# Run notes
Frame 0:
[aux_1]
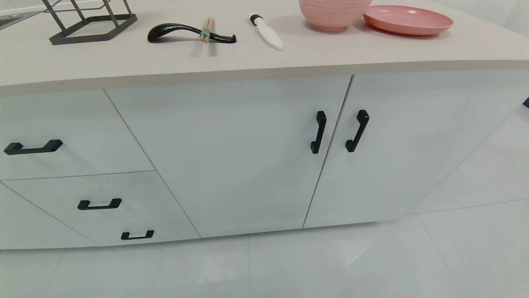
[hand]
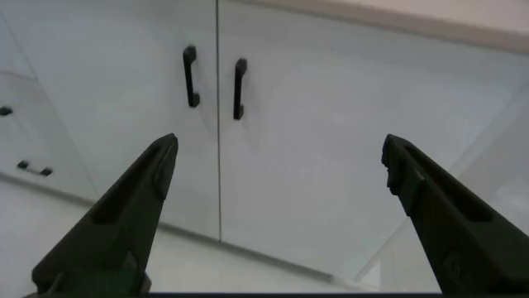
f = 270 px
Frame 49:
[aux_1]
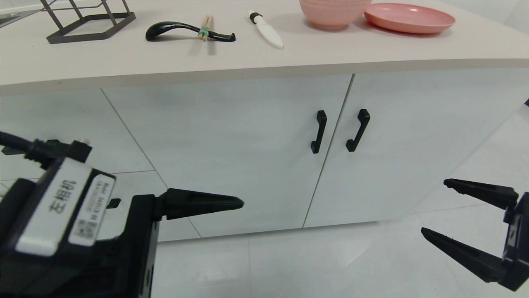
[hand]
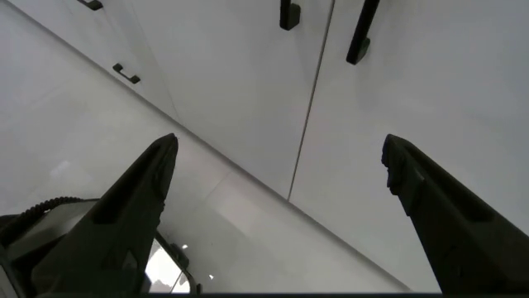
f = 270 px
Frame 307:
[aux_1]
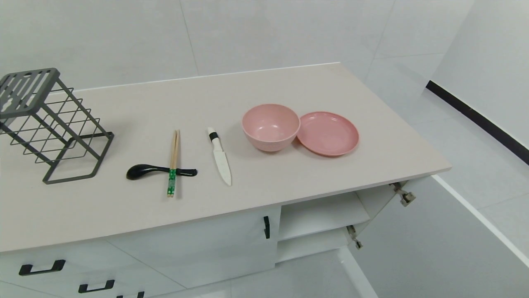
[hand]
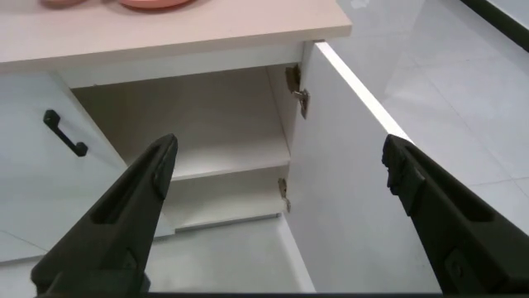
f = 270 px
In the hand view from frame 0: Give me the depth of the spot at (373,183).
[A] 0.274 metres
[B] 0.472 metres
B
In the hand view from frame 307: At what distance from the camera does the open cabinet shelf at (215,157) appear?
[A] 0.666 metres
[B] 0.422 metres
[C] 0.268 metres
A
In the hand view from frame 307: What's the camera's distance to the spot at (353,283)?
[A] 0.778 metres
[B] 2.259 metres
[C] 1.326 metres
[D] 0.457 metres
D
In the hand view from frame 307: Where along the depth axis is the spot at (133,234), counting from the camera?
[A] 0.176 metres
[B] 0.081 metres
B
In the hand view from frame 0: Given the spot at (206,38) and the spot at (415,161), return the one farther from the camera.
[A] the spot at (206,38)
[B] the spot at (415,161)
A
